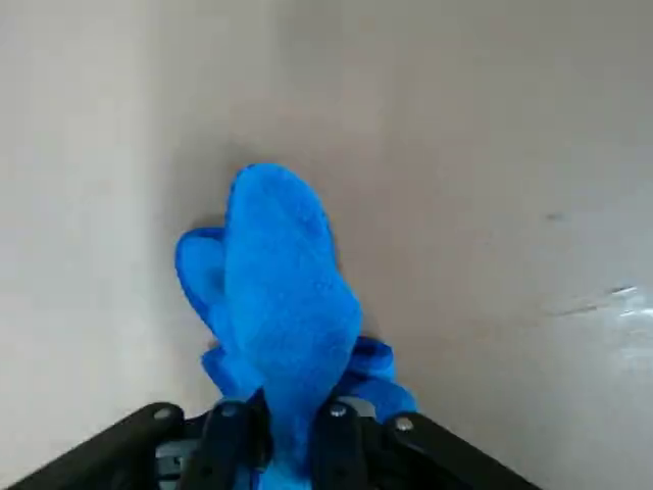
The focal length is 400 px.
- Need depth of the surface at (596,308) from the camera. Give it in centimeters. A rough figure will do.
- That's 16 centimeters.
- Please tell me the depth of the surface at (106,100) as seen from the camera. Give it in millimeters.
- Close to 144 millimeters.
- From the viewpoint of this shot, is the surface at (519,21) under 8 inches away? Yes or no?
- yes
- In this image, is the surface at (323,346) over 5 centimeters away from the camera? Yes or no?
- yes
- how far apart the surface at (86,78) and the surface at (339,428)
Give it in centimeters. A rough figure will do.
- I'd say 15 centimeters.
